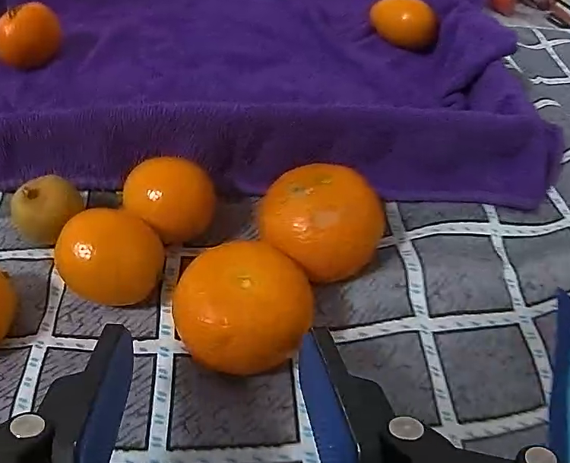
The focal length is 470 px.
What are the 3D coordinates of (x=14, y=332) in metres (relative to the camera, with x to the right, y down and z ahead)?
(-0.091, 0.035, 0.137)

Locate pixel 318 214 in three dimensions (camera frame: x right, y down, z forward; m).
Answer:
(0.010, -0.005, 0.143)

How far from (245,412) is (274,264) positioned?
0.142 feet

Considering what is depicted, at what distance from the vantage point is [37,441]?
0.065 meters

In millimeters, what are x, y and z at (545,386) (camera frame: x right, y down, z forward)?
(89, 51, 134)

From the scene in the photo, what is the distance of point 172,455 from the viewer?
0.378 ft

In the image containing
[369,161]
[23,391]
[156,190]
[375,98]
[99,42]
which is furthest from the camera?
[99,42]

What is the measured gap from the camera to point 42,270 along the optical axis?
154 mm

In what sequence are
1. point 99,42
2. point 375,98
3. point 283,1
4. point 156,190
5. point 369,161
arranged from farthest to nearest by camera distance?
point 283,1 → point 99,42 → point 375,98 → point 369,161 → point 156,190

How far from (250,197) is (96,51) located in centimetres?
15.2

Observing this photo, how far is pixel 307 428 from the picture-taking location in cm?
12.3

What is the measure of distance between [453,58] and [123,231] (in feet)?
0.617

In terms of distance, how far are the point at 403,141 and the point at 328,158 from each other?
29 millimetres

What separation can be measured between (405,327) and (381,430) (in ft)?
0.244

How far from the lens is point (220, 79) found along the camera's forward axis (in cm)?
23.0

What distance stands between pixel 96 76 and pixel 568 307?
0.822 feet

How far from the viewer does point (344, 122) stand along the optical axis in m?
0.164

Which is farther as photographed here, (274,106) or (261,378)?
(274,106)

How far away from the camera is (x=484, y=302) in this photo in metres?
0.155

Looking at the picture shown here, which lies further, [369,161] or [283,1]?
[283,1]

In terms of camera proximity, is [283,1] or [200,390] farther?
[283,1]

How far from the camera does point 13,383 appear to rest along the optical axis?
0.404 feet

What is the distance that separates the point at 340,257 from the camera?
145 millimetres
